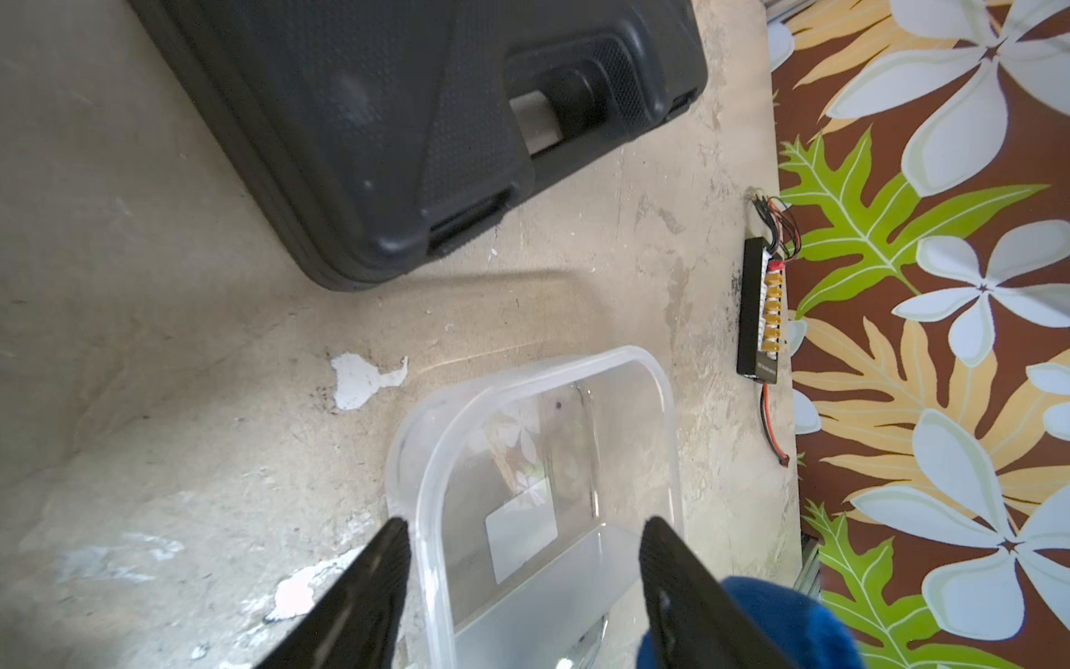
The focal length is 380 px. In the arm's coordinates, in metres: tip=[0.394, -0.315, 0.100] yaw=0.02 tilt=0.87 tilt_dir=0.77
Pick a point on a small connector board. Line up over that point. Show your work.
Small connector board: at (763, 282)
Spot straight below the gripper: (401, 469)
Offset right in the image ≈ 0.385 m
Offset up in the image ≈ 0.120 m
Image right, in the arm's axes = (cos(yaw), sin(yaw)) = (cos(0.02), sin(0.02)) = (1.000, 0.020)
Image up, in the arm's axes = (-sin(yaw), cos(yaw)) = (-0.020, 1.000)
Move = offset right * image right + offset up * image up = 0.385 * (1.000, 0.020) + 0.120 * (-0.020, 1.000) = (0.383, 0.128) m
New position = tip + move = (0.394, -0.315) + (0.383, 0.128) = (0.777, -0.187) m
Distance to move = sqrt(0.383^2 + 0.128^2) = 0.404 m
Lined up before moving (within 0.02 m)? 0.404 >= 0.02, so no
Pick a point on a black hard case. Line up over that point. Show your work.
Black hard case: at (351, 98)
Spot straight below the gripper: (401, 469)
Offset right in the image ≈ -0.042 m
Offset up in the image ≈ 0.101 m
Image right, in the arm's axes = (cos(yaw), sin(yaw)) = (cos(0.02), sin(0.02)) = (1.000, 0.020)
Image up, in the arm's axes = (-sin(yaw), cos(yaw)) = (-0.020, 1.000)
Move = offset right * image right + offset up * image up = -0.042 * (1.000, 0.020) + 0.101 * (-0.020, 1.000) = (-0.044, 0.100) m
New position = tip + move = (0.394, -0.315) + (-0.044, 0.100) = (0.350, -0.215) m
Distance to move = sqrt((-0.044)^2 + 0.100^2) = 0.109 m
Lined up before moving (within 0.02 m)? 0.109 >= 0.02, so no
